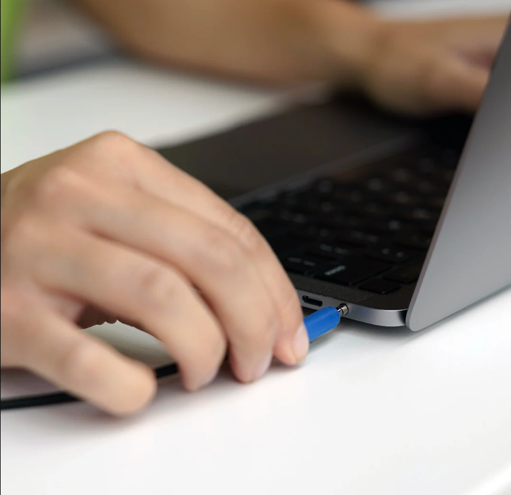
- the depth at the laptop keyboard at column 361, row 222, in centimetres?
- Somewhere near 51.5 centimetres.
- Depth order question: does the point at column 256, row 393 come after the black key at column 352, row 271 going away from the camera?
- No
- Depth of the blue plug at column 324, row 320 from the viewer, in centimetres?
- Depth: 39.5 centimetres.
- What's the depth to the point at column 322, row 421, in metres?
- Roughly 0.358 metres from the viewpoint.
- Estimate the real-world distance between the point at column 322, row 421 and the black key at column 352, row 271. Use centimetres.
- Around 9.6 centimetres.
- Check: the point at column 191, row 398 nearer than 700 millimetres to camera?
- Yes
